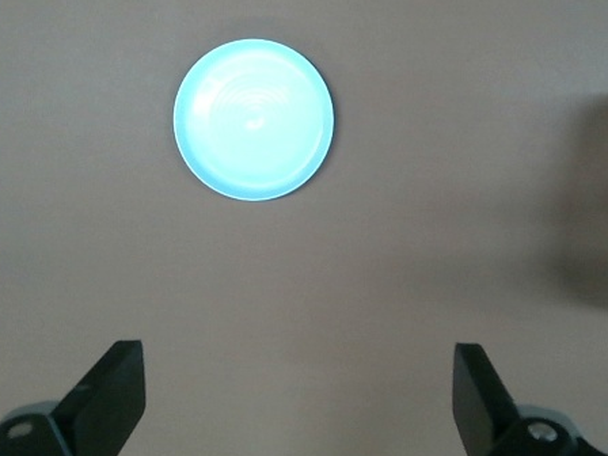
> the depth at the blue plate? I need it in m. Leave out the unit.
0.619
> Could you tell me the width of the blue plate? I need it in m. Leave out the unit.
0.188
